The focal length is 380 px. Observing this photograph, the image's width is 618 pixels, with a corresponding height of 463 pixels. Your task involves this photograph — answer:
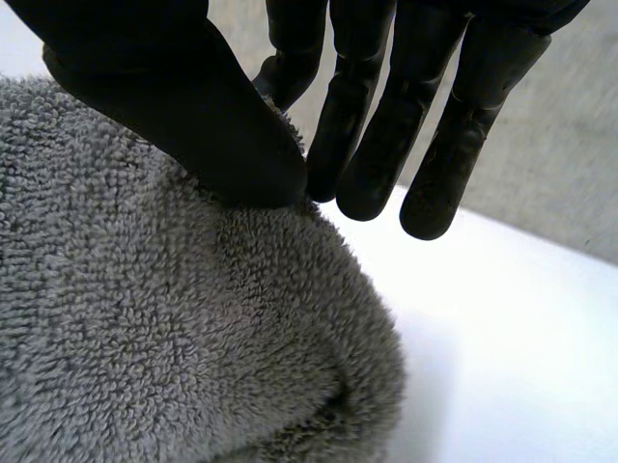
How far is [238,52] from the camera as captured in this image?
721mm

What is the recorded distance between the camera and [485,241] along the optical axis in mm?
506

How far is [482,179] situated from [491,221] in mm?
64

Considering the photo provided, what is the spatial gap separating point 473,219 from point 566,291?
0.165 metres

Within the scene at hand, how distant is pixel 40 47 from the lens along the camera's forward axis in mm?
711

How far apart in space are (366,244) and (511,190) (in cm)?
27.4

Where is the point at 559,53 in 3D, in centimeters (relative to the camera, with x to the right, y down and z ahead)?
(32.3, -22.3, 47.9)

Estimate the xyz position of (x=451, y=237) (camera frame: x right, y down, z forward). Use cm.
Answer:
(18.9, 1.2, 49.2)

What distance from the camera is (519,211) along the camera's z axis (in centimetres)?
55.8

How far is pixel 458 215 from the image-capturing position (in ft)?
1.861

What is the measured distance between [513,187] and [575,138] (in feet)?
0.317

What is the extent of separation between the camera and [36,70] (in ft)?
2.343

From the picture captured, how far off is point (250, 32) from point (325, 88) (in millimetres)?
185

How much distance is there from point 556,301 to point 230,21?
27.25 inches

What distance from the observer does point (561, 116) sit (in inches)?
19.61

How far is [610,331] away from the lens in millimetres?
381

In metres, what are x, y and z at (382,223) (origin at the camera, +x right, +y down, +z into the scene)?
(0.098, -0.006, 0.485)

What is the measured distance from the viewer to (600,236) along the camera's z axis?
51.7 centimetres
